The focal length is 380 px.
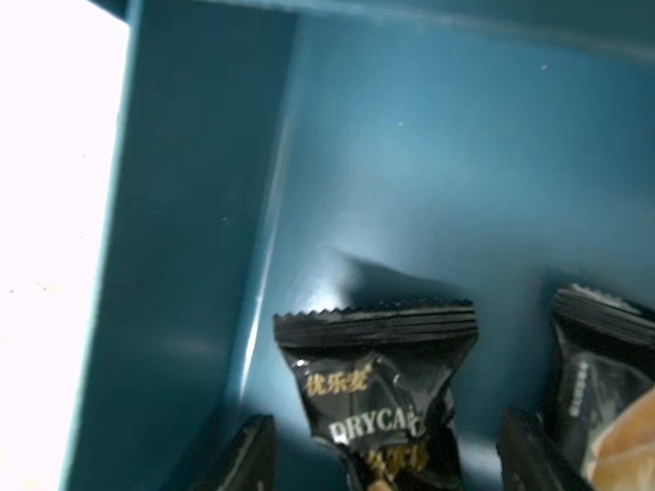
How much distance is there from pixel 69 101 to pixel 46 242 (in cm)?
8.0

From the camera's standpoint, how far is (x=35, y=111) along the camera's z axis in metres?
0.258

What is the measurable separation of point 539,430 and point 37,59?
1.044 ft

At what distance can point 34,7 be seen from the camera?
10.02 inches

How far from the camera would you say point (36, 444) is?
0.268 metres

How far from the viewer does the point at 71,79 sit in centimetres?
24.8

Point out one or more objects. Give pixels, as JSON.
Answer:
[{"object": "black cookie packet", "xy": [377, 352]}]

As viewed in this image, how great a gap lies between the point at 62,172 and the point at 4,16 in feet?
0.335

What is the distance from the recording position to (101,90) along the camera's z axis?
0.242 meters

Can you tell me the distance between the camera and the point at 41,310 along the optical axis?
0.262 meters

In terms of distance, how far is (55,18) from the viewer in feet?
0.821

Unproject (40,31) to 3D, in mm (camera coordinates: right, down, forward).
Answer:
(-172, -123, 254)

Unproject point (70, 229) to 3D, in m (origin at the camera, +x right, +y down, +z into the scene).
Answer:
(-0.150, -0.010, 0.253)

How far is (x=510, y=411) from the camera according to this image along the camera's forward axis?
8.8 cm
